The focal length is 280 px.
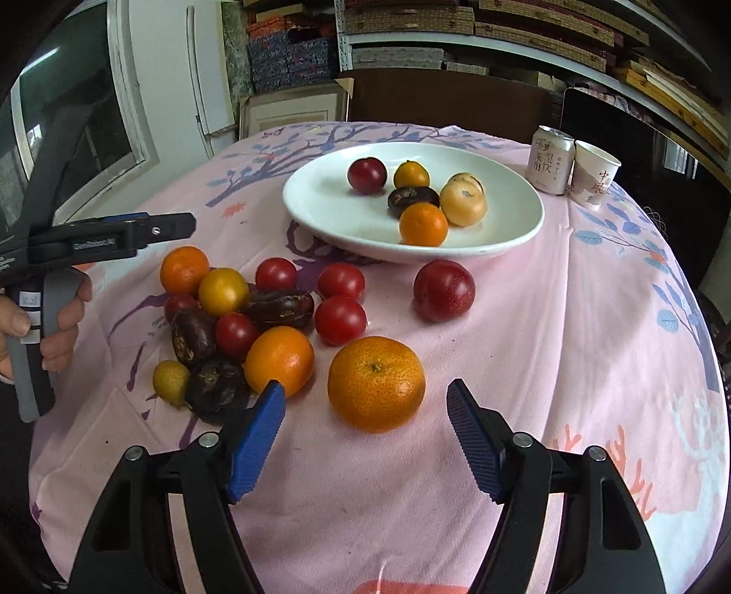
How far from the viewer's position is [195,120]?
0.965 meters

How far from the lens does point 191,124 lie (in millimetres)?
956

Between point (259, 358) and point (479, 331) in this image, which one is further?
point (479, 331)

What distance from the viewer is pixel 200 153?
1.090 meters

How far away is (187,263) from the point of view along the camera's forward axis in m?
0.183

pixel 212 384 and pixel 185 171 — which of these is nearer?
pixel 212 384

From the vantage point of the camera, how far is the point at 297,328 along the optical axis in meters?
0.164

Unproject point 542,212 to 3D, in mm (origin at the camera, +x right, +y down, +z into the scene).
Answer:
(156, -88, 204)

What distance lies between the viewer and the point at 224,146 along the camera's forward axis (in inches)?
47.29

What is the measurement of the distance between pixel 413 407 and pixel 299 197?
8.66 inches

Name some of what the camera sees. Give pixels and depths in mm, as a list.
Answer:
- white plate [329,200]: 277 mm
- big orange [377,383]: 115 mm
- worktop [571,329]: 162 mm

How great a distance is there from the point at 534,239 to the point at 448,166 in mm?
154

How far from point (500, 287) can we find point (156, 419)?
0.262 metres

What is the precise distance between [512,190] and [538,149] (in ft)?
0.362

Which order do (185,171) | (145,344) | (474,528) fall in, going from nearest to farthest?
1. (474,528)
2. (145,344)
3. (185,171)

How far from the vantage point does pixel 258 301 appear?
15.5cm

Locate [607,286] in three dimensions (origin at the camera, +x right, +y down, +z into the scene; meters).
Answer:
(0.215, -0.022, 0.184)

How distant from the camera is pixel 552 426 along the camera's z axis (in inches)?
4.77
